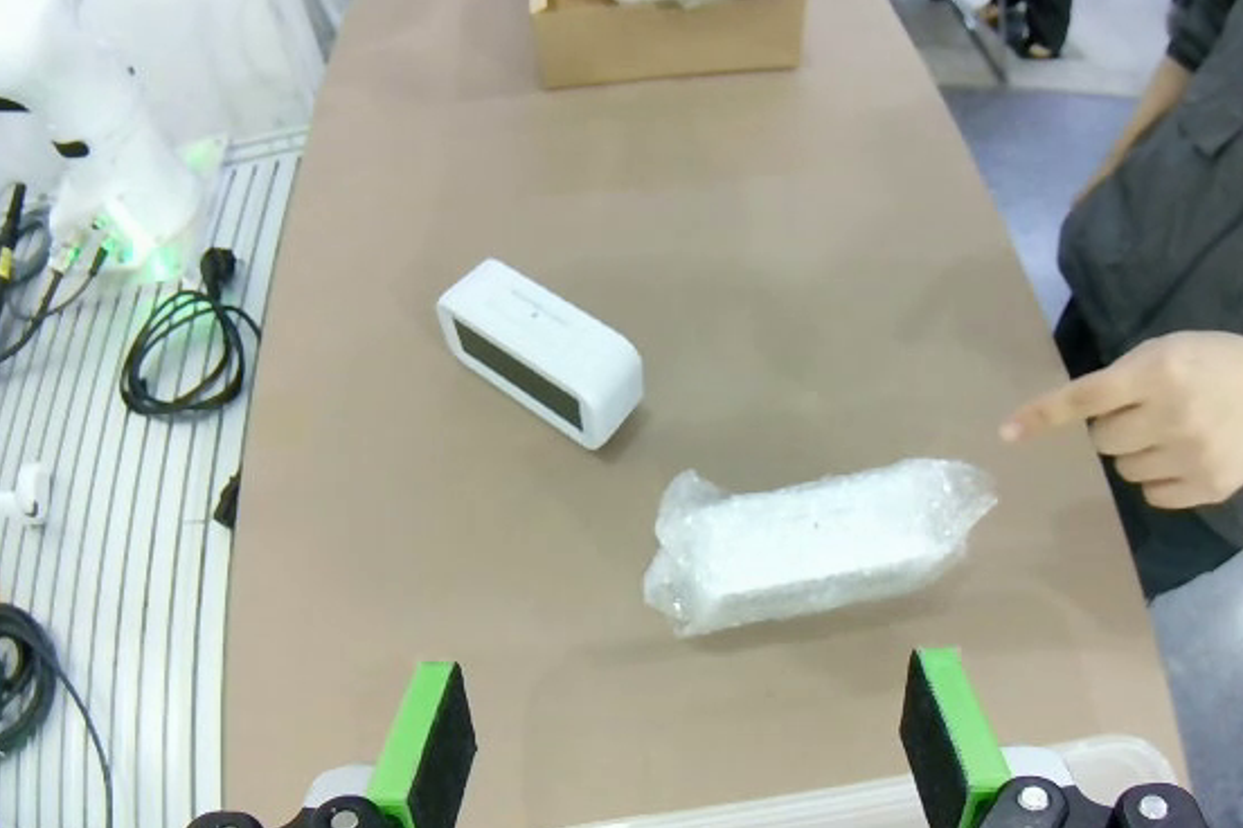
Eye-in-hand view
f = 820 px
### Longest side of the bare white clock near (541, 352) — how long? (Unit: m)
0.140 m.

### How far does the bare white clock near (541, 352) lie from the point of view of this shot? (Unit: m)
0.481 m.

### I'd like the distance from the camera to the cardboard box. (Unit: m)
0.671 m.

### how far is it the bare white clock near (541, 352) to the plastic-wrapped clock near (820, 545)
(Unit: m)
0.198 m.

